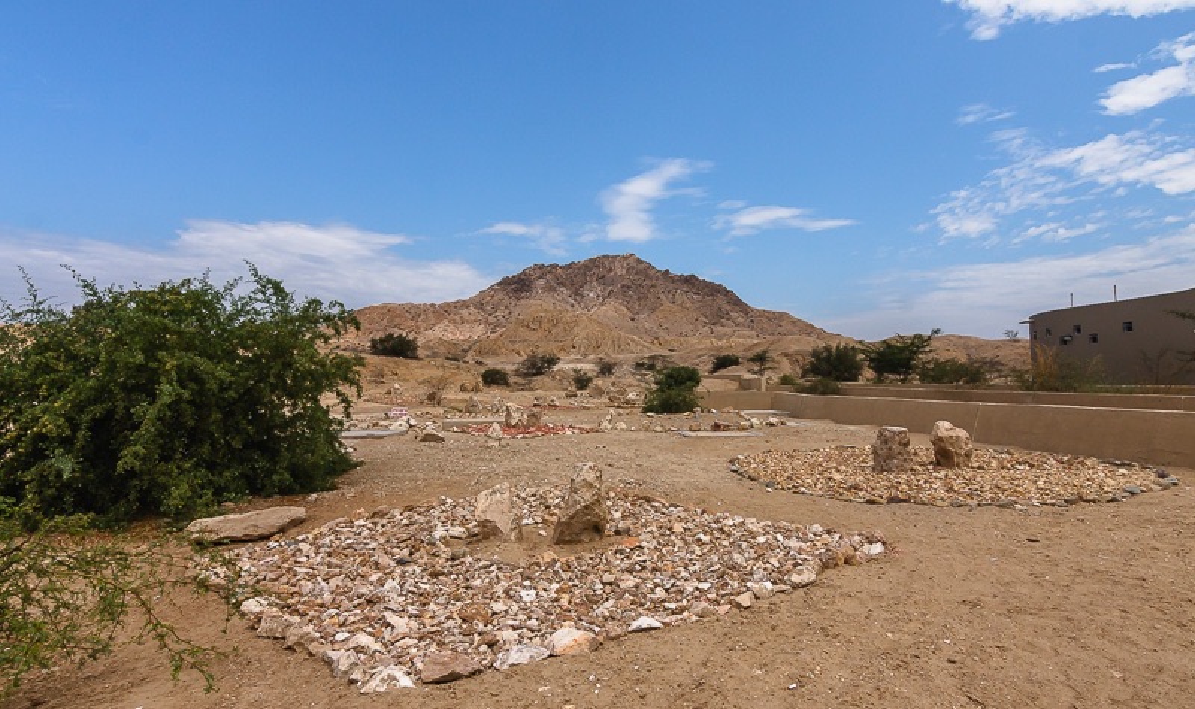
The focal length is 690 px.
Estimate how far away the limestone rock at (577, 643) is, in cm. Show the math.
Edge pixels: (546, 644), (600, 639)
True size ≈ 33.8 cm
Size in pixels = √((600 − 546)² + (644 − 639)²) = 54 px
Depth = focal length × true size / size in pixels = 690 × 33.8 / 54 = 431.9 cm
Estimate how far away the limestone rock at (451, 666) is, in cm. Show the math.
Edge pixels: (419, 676), (483, 667)
True size ≈ 37.4 cm
Size in pixels = √((483 − 419)² + (676 − 667)²) = 65 px
Depth = focal length × true size / size in pixels = 690 × 37.4 / 65 = 397.0 cm
